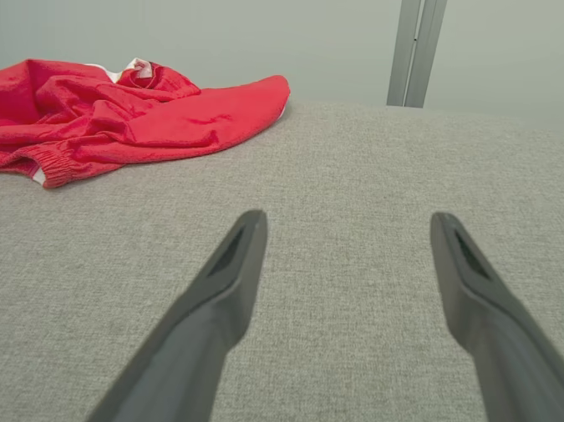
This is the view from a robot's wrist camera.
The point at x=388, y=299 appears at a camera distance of twenty-two centimetres.
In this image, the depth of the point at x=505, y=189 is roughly thirty centimetres.
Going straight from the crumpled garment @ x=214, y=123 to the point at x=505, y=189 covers twenty-five centimetres.
